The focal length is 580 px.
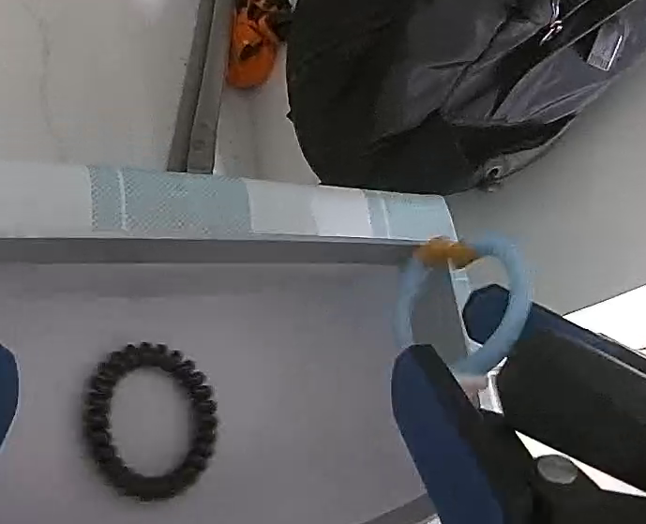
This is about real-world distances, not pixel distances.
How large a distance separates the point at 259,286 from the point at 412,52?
25.3 centimetres

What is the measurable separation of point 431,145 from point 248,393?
11.32 inches

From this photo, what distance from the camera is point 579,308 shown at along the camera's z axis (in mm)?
456

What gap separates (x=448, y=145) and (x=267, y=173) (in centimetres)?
42.2

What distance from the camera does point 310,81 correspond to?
0.509 meters

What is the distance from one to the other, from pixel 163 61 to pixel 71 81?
159 mm

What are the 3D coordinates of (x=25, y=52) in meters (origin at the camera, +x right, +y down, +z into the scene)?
(-0.387, -0.278, 0.655)

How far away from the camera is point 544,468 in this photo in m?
0.082

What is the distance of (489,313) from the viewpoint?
17.5cm

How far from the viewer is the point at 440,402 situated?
0.323 ft

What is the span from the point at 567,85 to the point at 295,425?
32.5 cm

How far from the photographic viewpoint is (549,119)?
1.409ft

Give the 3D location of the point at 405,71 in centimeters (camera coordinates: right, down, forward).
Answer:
(6.5, -13.9, 41.3)

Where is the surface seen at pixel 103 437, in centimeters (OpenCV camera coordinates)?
(-6.8, 5.8, 17.0)

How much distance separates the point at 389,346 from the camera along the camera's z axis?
274 mm

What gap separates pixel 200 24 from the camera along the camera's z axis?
0.858 metres

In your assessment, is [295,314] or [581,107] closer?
[295,314]

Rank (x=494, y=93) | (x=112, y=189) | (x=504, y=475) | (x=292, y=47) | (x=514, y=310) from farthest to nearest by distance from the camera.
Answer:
(x=292, y=47)
(x=494, y=93)
(x=112, y=189)
(x=514, y=310)
(x=504, y=475)

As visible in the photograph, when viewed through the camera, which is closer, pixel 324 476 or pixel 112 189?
pixel 112 189

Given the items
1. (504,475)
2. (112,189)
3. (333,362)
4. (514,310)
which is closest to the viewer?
(504,475)

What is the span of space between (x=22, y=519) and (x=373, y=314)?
0.581 ft

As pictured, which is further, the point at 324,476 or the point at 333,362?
the point at 333,362

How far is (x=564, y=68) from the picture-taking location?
15.07 inches
